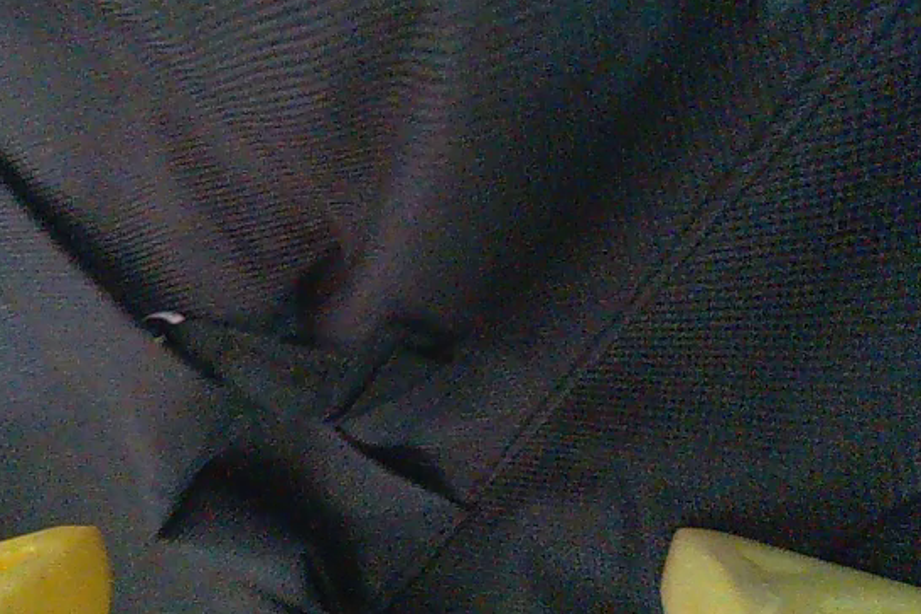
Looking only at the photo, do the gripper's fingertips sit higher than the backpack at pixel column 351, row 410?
No.
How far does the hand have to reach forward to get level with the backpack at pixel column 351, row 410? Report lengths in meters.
0.014 meters.
